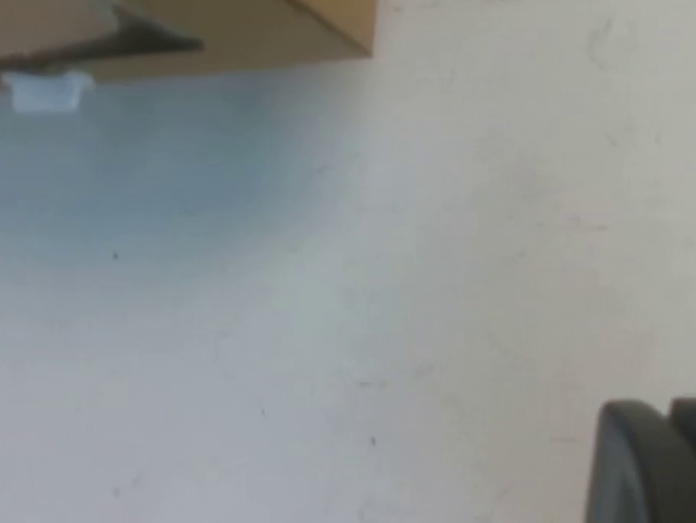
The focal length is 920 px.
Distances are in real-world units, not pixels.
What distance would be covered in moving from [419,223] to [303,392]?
8.6 cm

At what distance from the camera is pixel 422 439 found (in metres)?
0.347

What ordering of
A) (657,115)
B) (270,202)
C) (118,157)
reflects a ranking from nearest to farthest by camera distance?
1. (657,115)
2. (270,202)
3. (118,157)

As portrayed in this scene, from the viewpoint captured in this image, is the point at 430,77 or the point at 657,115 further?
the point at 430,77

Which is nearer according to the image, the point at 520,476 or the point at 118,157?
the point at 520,476

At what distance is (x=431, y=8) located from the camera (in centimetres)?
43.8

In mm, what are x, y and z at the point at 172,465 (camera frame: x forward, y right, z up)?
(397, -77, -90)

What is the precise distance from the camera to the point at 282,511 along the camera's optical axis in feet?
1.188

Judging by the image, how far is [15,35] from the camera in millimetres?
317

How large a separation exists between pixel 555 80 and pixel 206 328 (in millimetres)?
186

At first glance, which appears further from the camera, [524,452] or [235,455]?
[235,455]

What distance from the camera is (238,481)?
1.239 feet

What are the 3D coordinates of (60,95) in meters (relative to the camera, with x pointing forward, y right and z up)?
(0.343, -0.107, 0.062)

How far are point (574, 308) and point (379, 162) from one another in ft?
0.385

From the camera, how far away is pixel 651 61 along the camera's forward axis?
1.210 feet

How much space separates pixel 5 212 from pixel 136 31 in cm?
26.5

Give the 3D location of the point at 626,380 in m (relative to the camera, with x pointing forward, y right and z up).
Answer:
(0.320, 0.095, -0.041)

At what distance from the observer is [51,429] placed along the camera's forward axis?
1.446 ft

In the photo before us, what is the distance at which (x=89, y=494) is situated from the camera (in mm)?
413

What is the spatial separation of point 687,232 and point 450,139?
4.31 inches

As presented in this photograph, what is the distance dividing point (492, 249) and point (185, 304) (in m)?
0.152

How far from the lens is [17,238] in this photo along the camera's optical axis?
515mm

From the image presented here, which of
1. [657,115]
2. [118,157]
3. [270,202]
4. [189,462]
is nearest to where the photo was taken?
[657,115]
